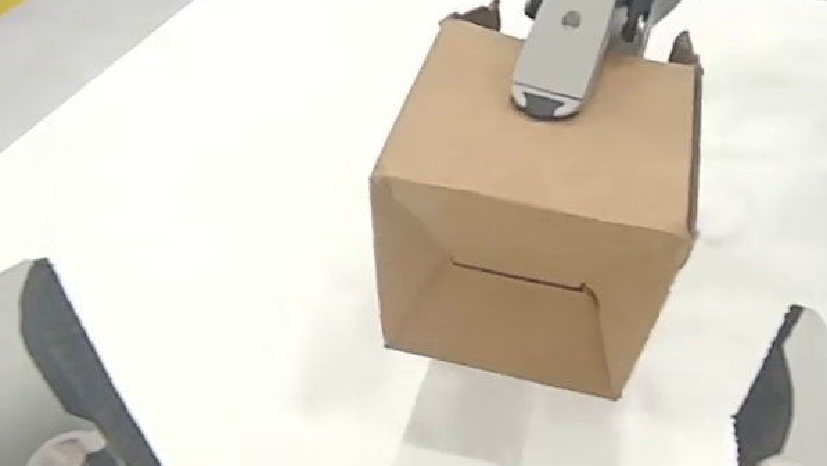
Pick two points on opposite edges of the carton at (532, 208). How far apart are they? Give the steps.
True span ≈ 8.2 cm
Edge pixels: (370, 178), (695, 239)
Span in the image = sqrt((695 - 370)^2 + (239 - 178)^2) = 331 px
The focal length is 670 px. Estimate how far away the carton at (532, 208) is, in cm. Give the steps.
Depth = focal length * true span / span in the image = 670 * 8.2 / 331 = 16.6 cm
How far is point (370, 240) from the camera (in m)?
0.37
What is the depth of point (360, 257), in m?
0.36
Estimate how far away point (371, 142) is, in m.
0.43
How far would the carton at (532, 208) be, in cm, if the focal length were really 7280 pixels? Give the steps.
Depth = focal length * true span / span in the image = 7280 * 8.2 / 331 = 180.4 cm
